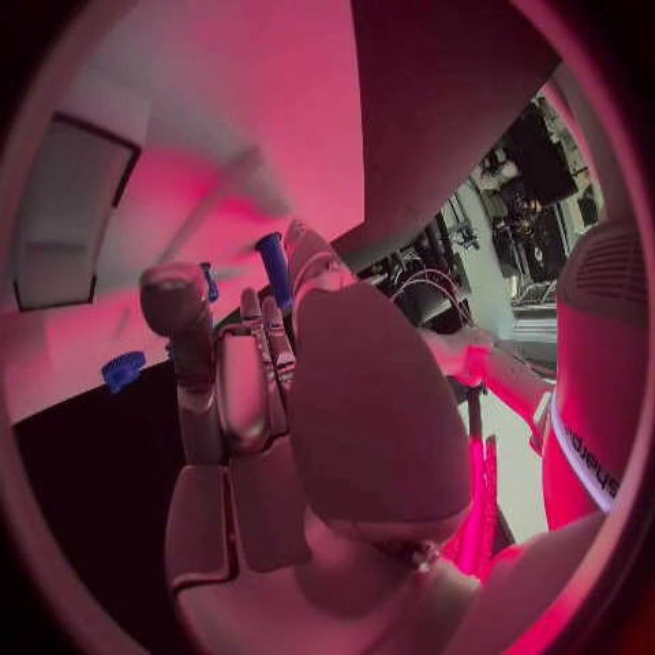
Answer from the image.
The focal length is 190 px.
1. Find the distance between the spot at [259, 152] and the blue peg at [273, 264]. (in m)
0.065 m
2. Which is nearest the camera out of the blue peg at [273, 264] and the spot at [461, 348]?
The blue peg at [273, 264] is nearer the lens.
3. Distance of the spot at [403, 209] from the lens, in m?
Estimated at 0.242 m.
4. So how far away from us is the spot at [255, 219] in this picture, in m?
The spot at [255, 219] sits about 0.103 m away.
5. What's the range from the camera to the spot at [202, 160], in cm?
The depth is 5.1 cm.
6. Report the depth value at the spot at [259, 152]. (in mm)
It's about 65 mm away.
